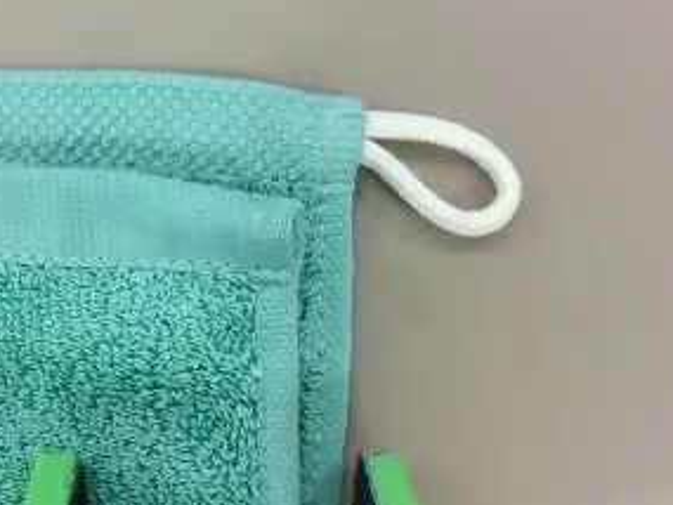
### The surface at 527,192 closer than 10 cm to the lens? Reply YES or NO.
NO.

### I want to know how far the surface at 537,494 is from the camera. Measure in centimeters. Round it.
16 cm.

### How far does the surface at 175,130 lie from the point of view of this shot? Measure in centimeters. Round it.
15 cm.

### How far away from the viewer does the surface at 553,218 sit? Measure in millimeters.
158 mm.

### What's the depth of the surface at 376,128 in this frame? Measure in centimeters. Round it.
15 cm.

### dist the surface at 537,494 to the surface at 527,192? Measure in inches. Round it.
2 in.

